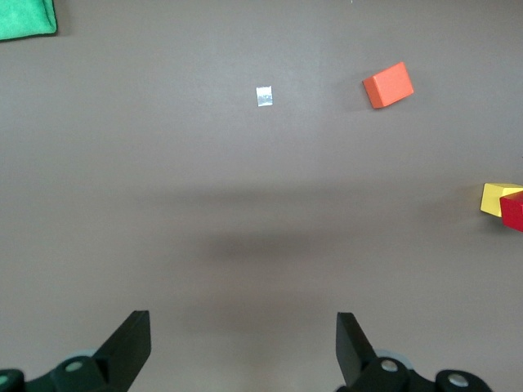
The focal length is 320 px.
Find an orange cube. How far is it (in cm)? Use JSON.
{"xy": [389, 86], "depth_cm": 47.2}
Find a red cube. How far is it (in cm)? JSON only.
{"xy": [511, 203], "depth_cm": 48.5}
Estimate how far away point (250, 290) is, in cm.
59.0
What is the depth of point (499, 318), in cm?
60.8
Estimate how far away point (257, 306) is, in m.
0.598
